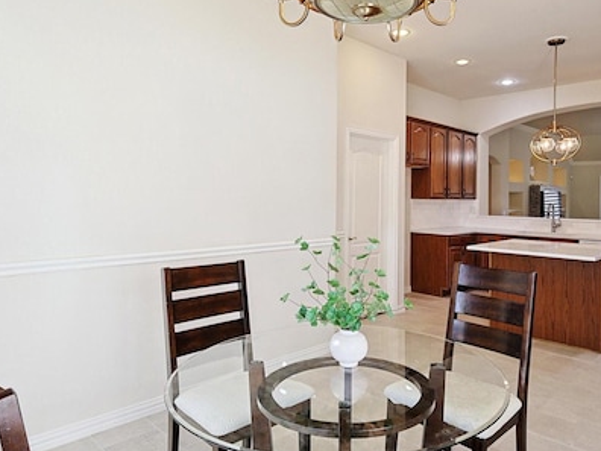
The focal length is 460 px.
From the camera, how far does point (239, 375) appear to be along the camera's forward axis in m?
2.08

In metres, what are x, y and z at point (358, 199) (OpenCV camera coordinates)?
(0.65, -0.28, 4.95)

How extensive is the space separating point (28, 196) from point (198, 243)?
997 millimetres

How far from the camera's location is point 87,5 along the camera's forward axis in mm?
2630

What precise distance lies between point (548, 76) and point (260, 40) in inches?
165

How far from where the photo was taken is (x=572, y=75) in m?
5.47

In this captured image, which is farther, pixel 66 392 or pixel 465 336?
pixel 66 392

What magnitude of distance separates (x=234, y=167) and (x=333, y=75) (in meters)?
1.30

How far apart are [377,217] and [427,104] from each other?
229cm

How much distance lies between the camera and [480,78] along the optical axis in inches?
227

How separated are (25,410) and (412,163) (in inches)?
184

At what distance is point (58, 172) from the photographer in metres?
2.60

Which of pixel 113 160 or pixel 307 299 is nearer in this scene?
pixel 113 160

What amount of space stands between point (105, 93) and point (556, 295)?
395 centimetres

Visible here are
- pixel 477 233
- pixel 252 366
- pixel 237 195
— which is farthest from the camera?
pixel 477 233

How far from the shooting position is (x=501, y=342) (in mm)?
2020

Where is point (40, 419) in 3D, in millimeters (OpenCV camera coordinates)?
(-1340, 1004, 2633)

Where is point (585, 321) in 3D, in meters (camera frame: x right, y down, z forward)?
(2.49, 0.84, 3.87)

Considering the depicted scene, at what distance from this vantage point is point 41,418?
8.65 ft

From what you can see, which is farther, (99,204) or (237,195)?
(237,195)

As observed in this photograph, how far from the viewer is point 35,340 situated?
102 inches

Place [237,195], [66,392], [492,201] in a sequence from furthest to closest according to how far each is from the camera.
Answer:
[492,201], [237,195], [66,392]

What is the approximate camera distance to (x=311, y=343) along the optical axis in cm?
373
